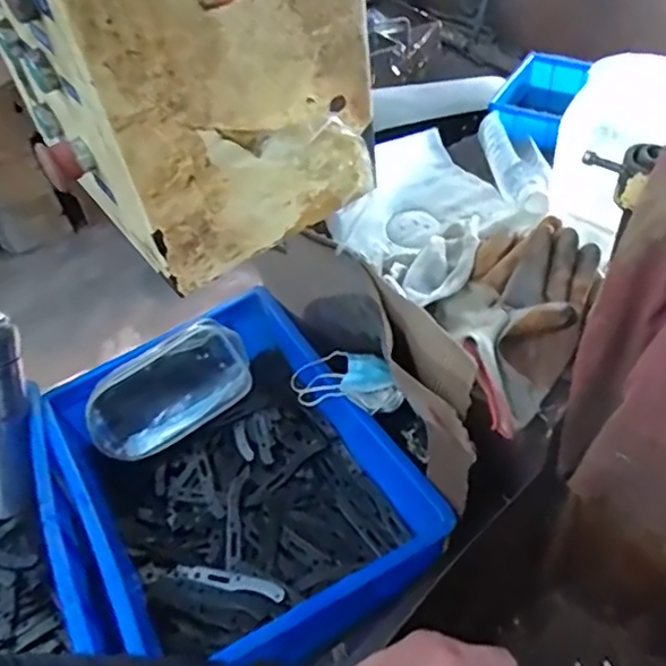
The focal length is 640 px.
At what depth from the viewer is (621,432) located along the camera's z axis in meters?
0.453

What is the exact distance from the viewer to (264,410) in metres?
0.858

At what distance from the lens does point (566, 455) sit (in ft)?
1.853

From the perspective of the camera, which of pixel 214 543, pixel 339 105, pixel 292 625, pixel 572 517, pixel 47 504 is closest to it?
pixel 339 105

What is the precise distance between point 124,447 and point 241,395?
14.7 cm

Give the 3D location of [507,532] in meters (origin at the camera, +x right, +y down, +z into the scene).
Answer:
(0.183, 0.203, 0.681)

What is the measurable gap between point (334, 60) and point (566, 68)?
656mm

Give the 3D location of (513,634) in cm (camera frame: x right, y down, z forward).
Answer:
(18.2, 29.4, 66.7)

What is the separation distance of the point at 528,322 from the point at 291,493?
1.265 ft

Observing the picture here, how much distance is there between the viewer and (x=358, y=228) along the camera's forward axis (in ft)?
2.260

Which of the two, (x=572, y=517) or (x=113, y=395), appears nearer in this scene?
(x=572, y=517)

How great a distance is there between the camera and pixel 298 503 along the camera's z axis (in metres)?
0.792

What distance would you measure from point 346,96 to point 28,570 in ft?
2.038

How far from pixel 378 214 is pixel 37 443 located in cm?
43.5

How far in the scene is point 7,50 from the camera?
48.3 cm

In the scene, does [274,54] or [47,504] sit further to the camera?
[47,504]

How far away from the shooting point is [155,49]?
37.3 cm

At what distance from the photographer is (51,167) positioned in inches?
18.91

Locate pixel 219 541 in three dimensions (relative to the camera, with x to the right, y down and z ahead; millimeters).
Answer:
(-121, 225, 763)

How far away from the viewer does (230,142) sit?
44.3 centimetres

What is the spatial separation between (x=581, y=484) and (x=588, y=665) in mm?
255

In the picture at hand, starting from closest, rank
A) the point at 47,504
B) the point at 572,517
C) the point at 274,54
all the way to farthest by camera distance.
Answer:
the point at 274,54
the point at 572,517
the point at 47,504
